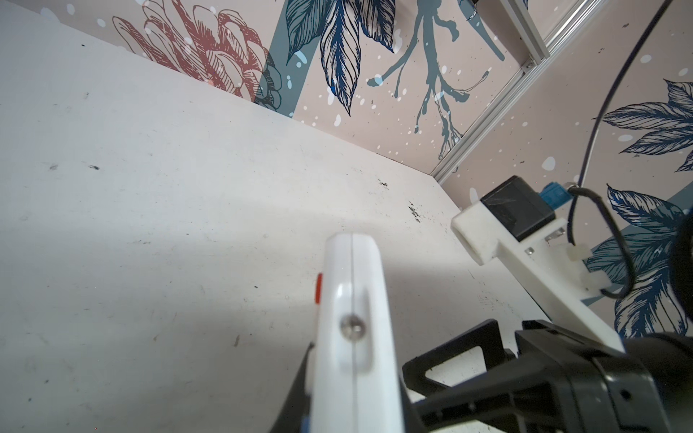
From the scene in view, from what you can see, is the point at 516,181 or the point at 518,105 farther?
the point at 518,105

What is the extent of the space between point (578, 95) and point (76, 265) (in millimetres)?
932

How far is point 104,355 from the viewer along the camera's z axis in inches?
5.64

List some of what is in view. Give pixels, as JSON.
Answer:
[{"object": "remote control", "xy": [352, 300]}]

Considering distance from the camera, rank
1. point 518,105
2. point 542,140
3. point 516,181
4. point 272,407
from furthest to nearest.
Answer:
point 518,105, point 542,140, point 272,407, point 516,181

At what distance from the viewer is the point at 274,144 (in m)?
0.412

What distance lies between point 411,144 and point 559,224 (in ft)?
2.200

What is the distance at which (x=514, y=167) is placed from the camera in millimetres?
701

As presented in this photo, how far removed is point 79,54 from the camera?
30.2 centimetres

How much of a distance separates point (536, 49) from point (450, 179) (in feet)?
1.270

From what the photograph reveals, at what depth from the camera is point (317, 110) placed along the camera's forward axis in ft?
1.900

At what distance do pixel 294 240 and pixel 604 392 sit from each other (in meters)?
0.255

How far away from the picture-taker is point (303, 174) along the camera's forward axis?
0.396 metres

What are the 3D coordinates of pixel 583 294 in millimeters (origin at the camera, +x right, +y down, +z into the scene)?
(125, 41, 127)

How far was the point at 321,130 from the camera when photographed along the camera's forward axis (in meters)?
0.612

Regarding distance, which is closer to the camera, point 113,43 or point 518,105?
point 113,43

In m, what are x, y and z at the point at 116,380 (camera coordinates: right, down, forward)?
(-0.131, 0.091, 0.139)

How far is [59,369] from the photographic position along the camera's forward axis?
0.131m
